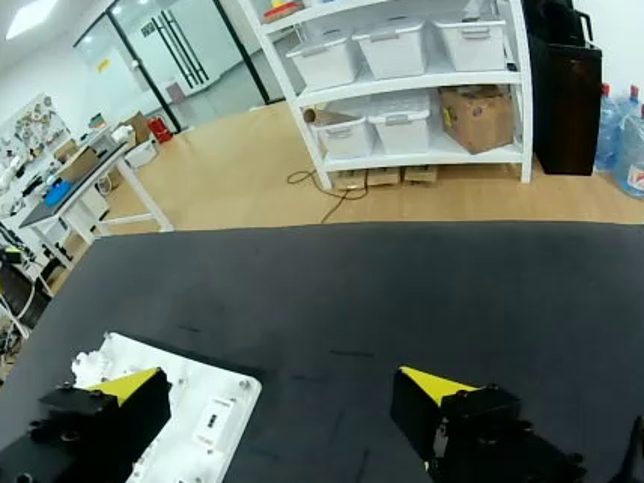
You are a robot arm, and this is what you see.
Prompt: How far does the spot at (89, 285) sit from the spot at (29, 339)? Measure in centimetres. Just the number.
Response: 26

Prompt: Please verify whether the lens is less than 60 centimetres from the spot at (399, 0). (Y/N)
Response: N

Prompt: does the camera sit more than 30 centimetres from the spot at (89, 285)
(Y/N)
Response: Y

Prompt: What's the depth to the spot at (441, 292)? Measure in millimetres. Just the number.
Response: 302

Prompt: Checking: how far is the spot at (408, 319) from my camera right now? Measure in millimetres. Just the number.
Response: 293

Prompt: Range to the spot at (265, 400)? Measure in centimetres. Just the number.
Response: 28

